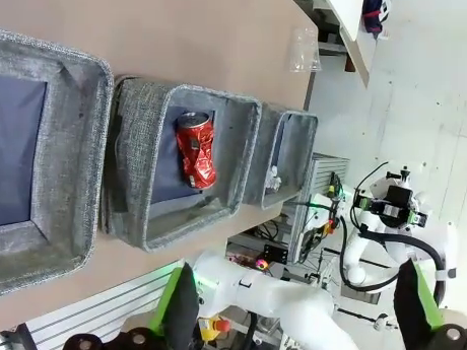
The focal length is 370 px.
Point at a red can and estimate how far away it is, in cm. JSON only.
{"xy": [194, 126], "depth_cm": 54.3}
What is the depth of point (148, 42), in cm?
46.6
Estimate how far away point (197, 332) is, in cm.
104.0
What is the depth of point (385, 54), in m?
3.46
